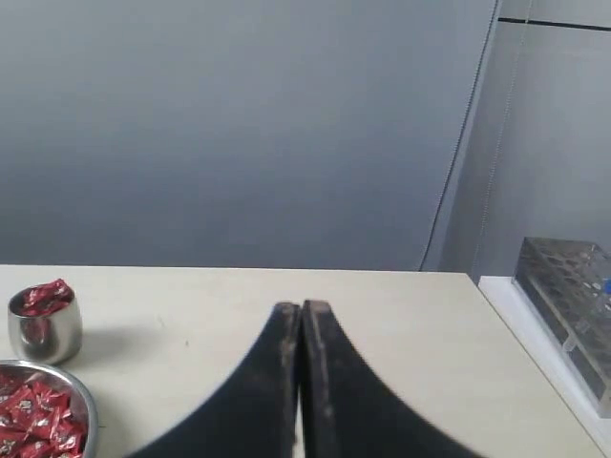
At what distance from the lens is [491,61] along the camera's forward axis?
0.940 m

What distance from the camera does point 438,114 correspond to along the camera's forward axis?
97.7 cm

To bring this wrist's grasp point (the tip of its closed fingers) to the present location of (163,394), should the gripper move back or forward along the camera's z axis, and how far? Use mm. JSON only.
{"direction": "forward", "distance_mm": 398}

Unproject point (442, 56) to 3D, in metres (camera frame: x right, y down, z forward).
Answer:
(0.272, -0.300, 0.932)

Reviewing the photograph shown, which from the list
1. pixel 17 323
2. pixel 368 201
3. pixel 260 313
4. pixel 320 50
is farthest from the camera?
pixel 368 201

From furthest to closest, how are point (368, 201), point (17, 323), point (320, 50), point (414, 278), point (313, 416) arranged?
point (368, 201), point (320, 50), point (414, 278), point (17, 323), point (313, 416)

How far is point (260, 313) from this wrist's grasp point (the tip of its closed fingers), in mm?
555

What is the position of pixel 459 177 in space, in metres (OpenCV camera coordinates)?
(0.342, -0.069, 1.038)

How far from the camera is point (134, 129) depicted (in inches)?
37.22

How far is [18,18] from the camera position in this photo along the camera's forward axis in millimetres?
855

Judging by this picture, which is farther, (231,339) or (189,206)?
(189,206)

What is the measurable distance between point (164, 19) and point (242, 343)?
61.0 centimetres

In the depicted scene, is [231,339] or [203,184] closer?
[231,339]

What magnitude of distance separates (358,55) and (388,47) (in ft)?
0.194

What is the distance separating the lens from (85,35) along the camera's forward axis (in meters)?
0.872

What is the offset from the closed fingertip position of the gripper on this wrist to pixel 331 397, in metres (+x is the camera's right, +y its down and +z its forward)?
(0.005, -0.002, -0.046)

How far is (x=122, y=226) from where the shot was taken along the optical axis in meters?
1.036

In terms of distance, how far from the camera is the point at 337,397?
0.243ft

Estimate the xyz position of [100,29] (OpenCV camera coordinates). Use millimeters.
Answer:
(-372, -329, 868)

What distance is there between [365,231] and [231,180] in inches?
12.70

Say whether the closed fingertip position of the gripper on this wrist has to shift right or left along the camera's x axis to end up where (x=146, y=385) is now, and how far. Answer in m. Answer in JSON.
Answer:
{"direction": "left", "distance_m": 0.175}

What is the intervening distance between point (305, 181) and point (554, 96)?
50.5 cm

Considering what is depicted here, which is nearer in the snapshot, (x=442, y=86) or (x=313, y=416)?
(x=313, y=416)

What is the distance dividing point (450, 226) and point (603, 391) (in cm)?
58.1

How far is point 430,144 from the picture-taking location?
100.1 centimetres

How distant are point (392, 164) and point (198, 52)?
0.455 meters

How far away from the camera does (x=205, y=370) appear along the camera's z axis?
55.5 cm
